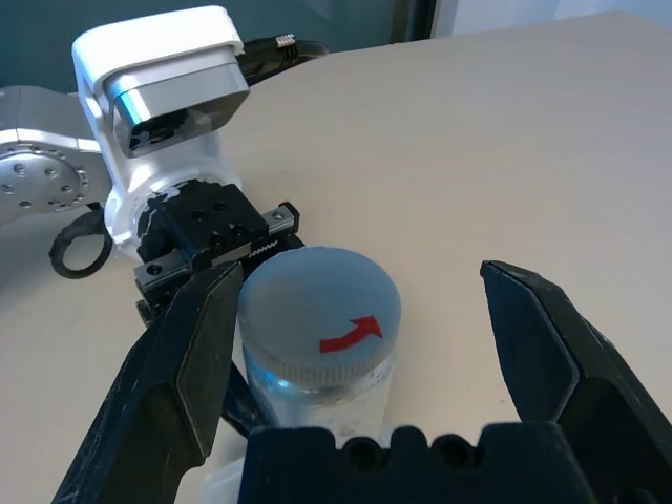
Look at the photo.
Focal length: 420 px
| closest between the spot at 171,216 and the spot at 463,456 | The spot at 463,456 |
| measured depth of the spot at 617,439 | 7 centimetres |
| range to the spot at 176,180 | 19 centimetres |
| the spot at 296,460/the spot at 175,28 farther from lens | The spot at 175,28 |
